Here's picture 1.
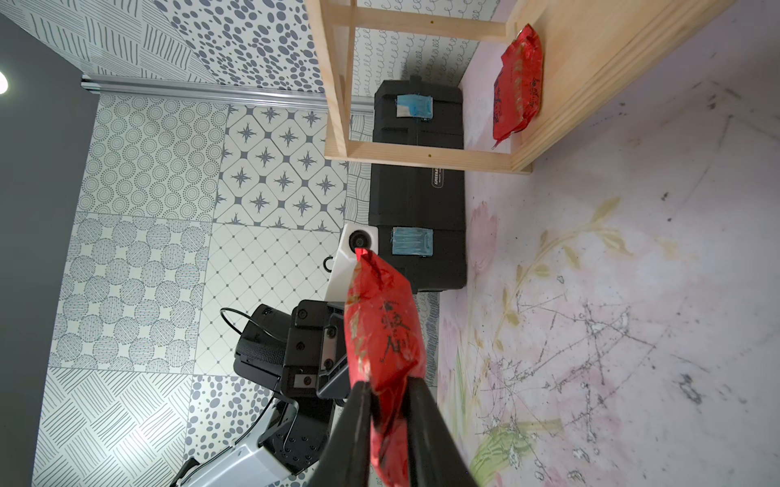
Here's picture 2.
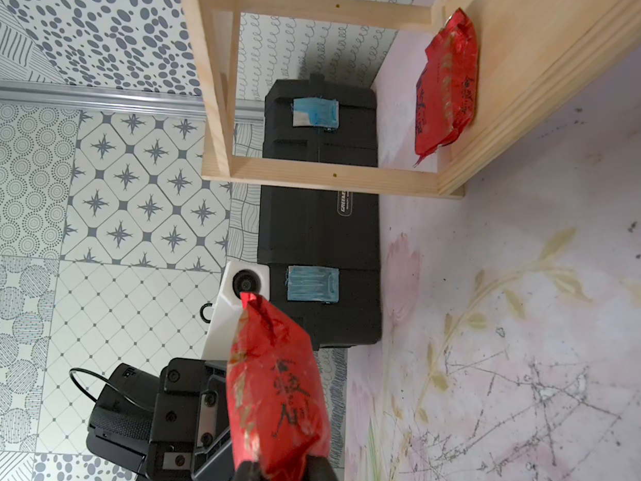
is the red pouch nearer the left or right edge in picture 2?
right
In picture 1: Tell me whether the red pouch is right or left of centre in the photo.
right
